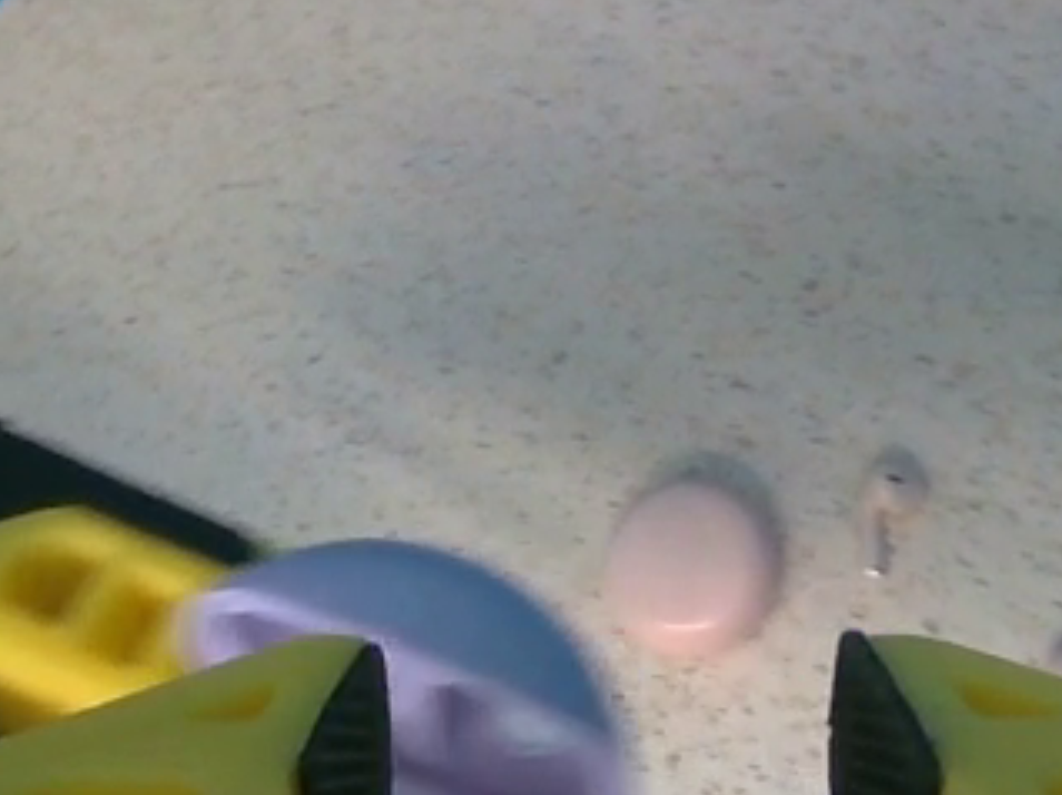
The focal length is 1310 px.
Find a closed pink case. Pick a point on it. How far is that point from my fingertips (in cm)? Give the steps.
Where the fingertips would meet: pixel (608, 699), depth: about 9.3 cm
Closed pink case: pixel (692, 562), depth: about 35.8 cm
Ahead = object depth - fingertip depth = 35.8 - 9.3 = 26.5 cm
Right of the fingertips: about 2.7 cm
Down from the fingertips: about 6.1 cm
Total distance = sqrt(ahead^2 + right^2 + down^2) = sqrt(26.5^2 + 2.7^2 + 6.1^2) = 27.3 cm
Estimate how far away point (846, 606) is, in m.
0.357
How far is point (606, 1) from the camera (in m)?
0.502
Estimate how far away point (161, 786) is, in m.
0.069
